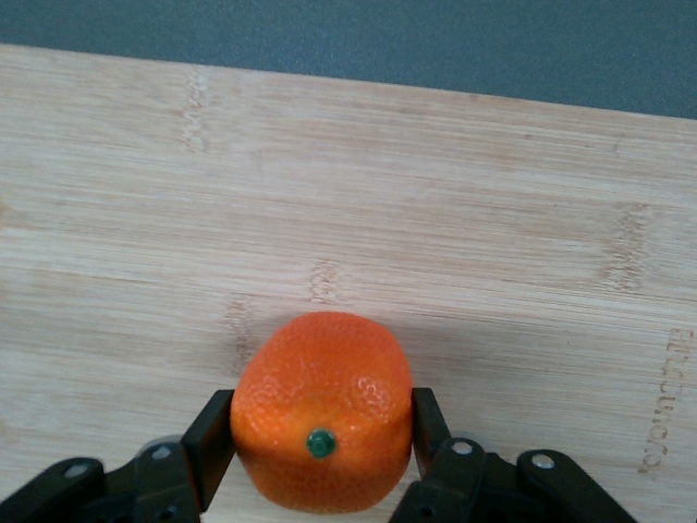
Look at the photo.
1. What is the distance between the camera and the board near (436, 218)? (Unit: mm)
around 174 millimeters
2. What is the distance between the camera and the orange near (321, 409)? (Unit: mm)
around 125 millimeters
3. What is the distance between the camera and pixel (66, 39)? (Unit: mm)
around 176 millimeters
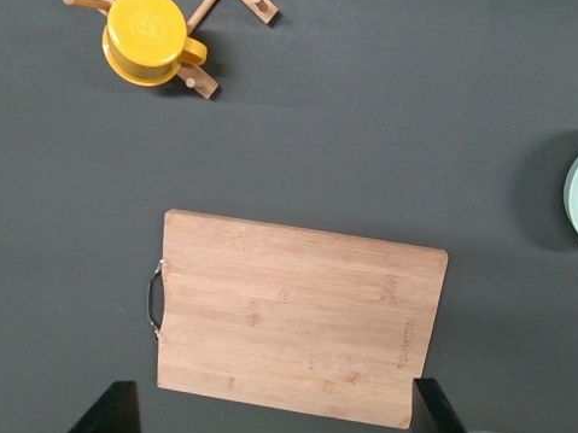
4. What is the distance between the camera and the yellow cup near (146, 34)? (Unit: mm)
around 415 millimeters
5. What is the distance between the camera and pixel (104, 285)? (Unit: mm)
around 592 millimeters
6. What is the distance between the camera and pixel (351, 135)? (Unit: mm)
around 517 millimeters
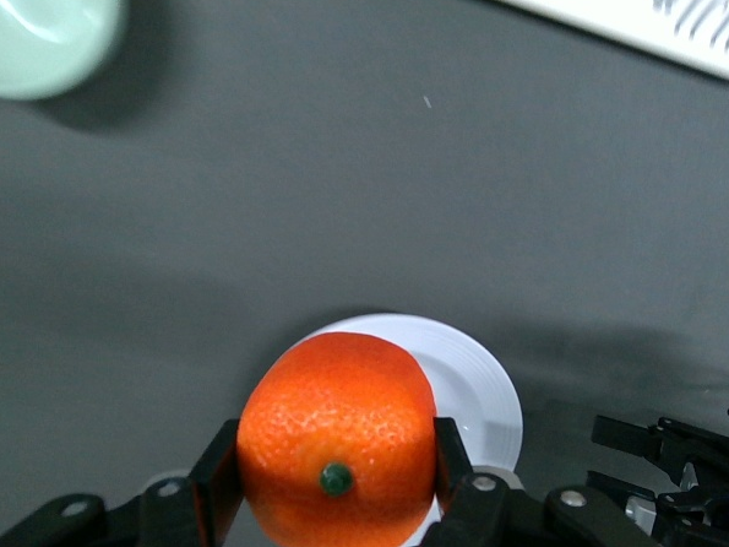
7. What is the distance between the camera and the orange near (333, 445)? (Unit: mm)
around 128 millimeters
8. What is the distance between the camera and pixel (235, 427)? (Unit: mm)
around 148 millimeters
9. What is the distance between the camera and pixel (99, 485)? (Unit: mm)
around 429 millimeters
